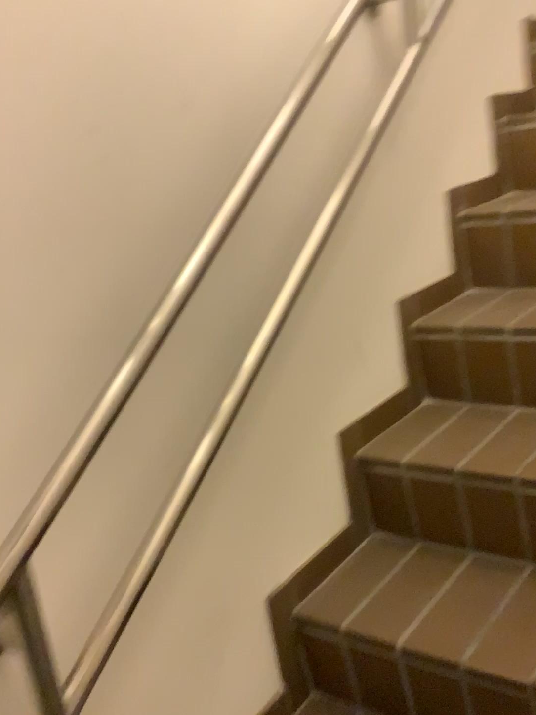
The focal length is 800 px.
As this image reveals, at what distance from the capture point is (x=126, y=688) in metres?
1.09

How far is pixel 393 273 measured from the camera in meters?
1.62

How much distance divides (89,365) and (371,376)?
2.28 ft

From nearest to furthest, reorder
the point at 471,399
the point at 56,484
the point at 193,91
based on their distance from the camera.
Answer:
the point at 56,484, the point at 193,91, the point at 471,399

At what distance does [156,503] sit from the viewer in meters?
1.11

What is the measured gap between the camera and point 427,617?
1.27 metres

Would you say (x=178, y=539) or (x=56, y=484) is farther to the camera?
(x=178, y=539)

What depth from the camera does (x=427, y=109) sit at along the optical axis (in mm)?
1704

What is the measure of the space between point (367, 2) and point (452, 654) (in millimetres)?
1151

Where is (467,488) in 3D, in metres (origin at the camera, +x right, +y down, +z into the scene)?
(0.35, 0.23, 1.38)

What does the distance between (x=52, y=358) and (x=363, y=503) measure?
777 millimetres

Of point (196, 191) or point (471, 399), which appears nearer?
point (196, 191)

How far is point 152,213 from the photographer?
1.09m

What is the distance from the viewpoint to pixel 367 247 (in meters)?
1.54

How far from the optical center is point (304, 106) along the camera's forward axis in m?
1.35

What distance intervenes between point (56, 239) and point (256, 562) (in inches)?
25.0

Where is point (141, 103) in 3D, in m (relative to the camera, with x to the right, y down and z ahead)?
(-0.17, -0.34, 1.07)

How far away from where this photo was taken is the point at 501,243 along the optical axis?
182 cm

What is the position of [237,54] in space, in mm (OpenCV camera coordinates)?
(-45, -454, 1215)

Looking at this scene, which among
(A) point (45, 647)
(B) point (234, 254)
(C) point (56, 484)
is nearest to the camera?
(C) point (56, 484)

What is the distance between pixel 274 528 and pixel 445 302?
0.70 meters

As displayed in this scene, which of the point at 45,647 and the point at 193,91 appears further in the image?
the point at 193,91

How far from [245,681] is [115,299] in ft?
2.23
